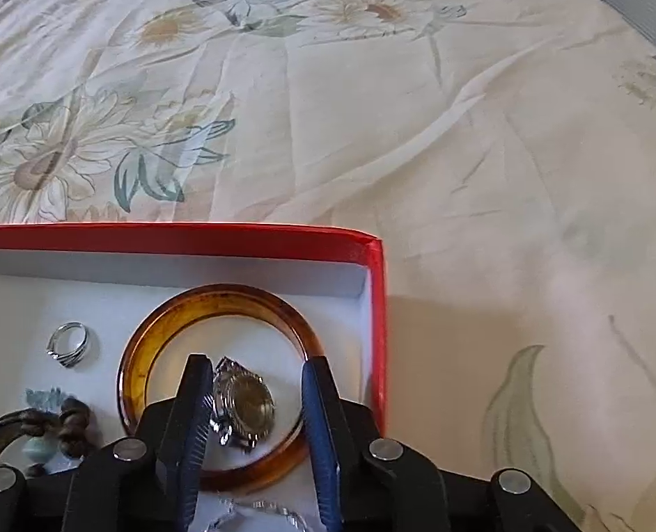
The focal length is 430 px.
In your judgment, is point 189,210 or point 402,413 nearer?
point 402,413

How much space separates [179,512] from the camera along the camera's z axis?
0.063 metres

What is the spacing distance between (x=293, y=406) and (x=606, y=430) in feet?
0.386

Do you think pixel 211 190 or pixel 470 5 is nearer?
pixel 211 190

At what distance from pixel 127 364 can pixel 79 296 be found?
0.164ft

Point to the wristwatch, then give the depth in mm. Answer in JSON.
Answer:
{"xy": [246, 400], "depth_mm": 134}

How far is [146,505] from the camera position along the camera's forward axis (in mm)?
62

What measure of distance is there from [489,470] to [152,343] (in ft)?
0.427

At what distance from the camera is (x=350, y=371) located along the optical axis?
0.472ft

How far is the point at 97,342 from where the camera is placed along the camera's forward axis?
156mm

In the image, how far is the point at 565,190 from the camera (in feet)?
0.607

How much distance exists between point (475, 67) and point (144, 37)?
292 millimetres

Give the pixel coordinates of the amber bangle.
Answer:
(135, 341)

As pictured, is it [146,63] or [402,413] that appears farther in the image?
[146,63]

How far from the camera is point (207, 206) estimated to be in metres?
0.188

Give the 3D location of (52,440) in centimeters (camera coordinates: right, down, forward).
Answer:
(-9.8, 6.6, 12.4)

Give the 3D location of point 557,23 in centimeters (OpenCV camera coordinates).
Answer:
(22.7, -22.1, 31.7)

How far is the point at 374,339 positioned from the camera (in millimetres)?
122

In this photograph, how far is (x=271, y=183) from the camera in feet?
0.638

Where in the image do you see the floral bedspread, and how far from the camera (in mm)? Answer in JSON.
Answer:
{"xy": [351, 98], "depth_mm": 234}
